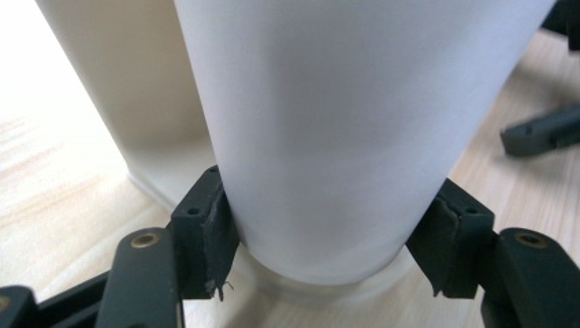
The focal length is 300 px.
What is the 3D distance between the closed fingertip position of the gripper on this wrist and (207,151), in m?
0.059

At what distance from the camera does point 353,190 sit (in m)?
0.054

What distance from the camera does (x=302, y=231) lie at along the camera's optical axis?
6.5 centimetres

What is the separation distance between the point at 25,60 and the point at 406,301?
26.8 centimetres

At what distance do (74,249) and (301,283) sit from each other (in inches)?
3.61

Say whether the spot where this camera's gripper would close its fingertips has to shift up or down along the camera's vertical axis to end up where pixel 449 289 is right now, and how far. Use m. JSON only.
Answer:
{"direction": "down", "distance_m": 0.022}

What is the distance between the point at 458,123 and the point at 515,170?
152 millimetres

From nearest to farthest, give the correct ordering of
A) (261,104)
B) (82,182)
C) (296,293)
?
(261,104)
(296,293)
(82,182)

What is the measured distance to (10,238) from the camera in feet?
0.393

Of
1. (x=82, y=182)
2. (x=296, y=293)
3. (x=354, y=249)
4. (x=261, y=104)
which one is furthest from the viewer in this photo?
(x=82, y=182)

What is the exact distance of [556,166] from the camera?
16.5 cm

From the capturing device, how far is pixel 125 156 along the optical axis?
136 millimetres

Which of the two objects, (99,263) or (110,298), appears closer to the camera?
(110,298)

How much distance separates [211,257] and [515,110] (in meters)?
0.221

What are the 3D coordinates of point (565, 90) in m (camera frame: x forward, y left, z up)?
(0.215, -0.200, 0.054)

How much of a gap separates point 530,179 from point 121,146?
0.207m

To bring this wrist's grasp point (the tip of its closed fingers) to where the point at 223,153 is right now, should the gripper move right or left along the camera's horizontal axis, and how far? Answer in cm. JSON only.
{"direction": "left", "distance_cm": 2.3}

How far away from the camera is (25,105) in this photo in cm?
16.8

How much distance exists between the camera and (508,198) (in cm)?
14.9

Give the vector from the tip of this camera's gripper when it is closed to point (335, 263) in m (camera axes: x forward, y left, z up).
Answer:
(-0.039, -0.002, -0.017)

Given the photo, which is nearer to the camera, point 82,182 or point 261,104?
point 261,104

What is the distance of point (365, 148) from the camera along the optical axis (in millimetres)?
46

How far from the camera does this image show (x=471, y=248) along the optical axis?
0.067m

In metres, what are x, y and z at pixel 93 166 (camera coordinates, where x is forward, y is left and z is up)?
(0.144, 0.096, -0.001)

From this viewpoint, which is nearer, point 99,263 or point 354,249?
point 354,249

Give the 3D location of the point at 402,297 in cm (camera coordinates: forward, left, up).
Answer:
(11.6, -4.4, -5.2)

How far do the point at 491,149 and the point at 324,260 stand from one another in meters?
0.152
